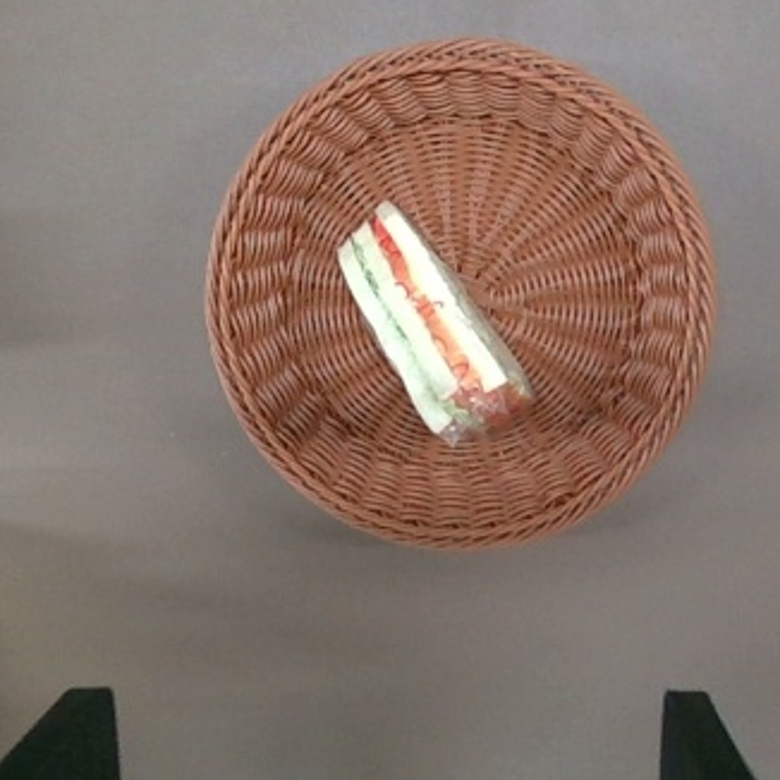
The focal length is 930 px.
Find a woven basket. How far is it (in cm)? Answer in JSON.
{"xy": [537, 180], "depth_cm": 55.6}
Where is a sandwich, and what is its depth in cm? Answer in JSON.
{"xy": [462, 376], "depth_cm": 48.0}
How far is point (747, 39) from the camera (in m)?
0.55
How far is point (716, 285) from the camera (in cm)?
58.4
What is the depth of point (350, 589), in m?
0.63
